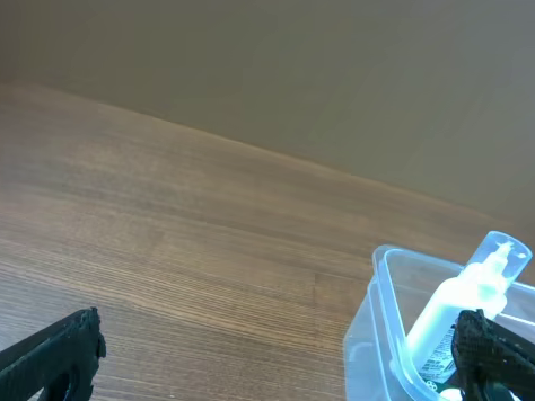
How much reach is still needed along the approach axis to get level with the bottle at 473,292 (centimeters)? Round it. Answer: Approximately 9 cm.
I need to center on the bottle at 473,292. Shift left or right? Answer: From what I can see, right.
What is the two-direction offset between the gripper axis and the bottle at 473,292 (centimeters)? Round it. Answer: Go 11 cm to the right and 6 cm down.
